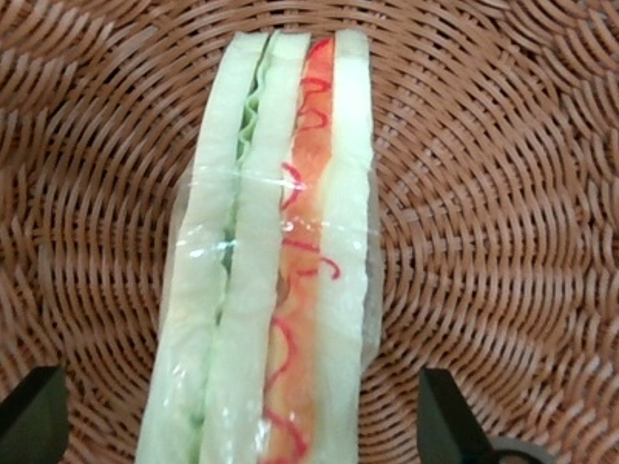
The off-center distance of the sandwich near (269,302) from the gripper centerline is 0.7 cm to the right.
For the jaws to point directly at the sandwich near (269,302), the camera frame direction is up.
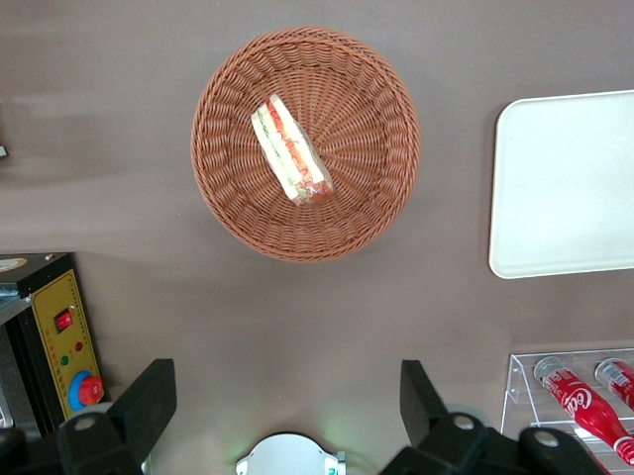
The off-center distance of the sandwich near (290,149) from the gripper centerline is 2.0 cm to the left.
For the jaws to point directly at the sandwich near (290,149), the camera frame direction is up.
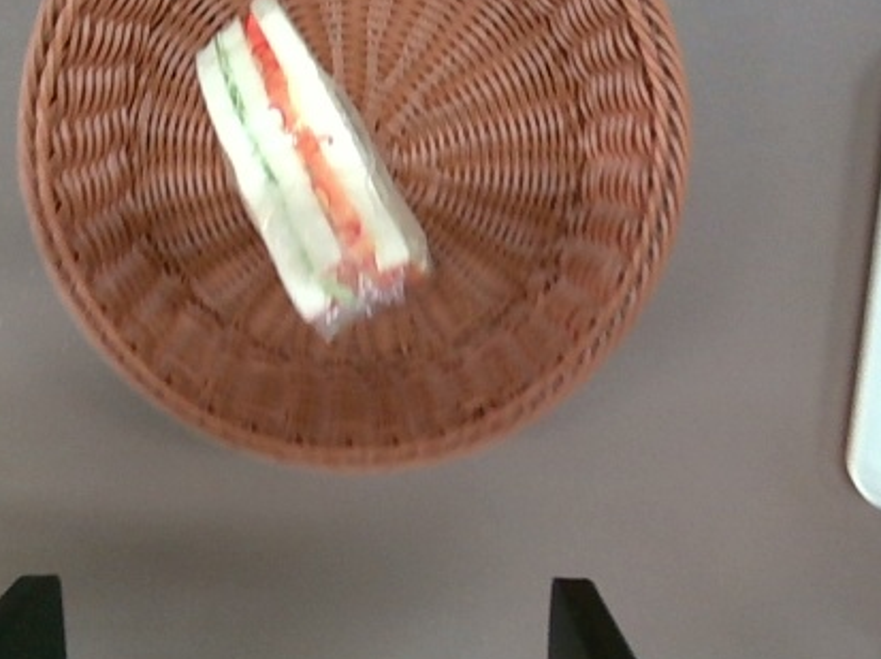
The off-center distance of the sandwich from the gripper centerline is 1.4 cm to the left.
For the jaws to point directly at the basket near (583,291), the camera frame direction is up.
